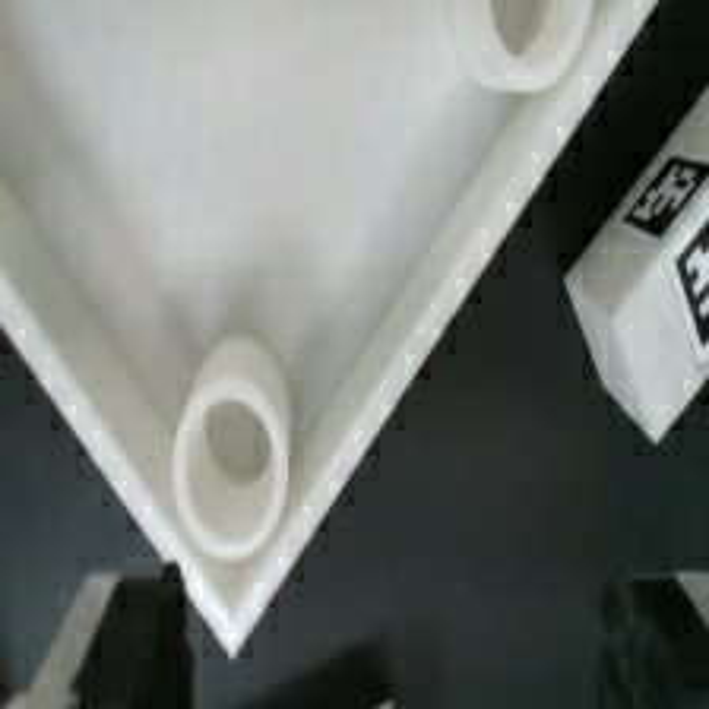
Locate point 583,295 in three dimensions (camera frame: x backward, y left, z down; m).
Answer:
(-0.165, -0.074, -0.010)

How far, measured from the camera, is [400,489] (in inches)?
7.25

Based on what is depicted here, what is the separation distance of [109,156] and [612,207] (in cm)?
16.5

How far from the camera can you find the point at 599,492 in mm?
193

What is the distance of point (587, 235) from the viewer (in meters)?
0.175

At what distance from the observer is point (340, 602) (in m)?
0.189

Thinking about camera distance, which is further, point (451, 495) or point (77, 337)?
point (451, 495)

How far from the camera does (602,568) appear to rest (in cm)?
20.0

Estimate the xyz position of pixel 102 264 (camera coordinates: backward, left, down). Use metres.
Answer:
(-0.155, 0.079, -0.015)

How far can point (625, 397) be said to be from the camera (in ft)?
0.545

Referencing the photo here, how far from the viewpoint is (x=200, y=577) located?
0.147 metres

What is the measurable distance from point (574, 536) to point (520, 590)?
0.024 meters

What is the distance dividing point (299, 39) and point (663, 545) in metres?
0.177

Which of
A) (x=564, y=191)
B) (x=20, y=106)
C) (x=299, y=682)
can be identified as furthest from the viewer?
(x=299, y=682)

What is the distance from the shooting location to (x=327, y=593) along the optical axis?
18.8cm

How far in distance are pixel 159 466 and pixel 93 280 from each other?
3.9cm

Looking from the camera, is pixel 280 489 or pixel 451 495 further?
pixel 451 495

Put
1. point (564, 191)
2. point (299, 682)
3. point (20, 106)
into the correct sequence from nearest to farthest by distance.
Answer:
point (20, 106) < point (564, 191) < point (299, 682)

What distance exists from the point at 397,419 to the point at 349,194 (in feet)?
0.163

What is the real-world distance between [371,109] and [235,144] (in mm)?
42

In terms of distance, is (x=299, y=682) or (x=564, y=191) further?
(x=299, y=682)

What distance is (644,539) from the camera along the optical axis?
199mm

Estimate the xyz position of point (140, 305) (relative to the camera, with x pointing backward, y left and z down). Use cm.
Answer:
(-15.9, 6.9, -0.8)
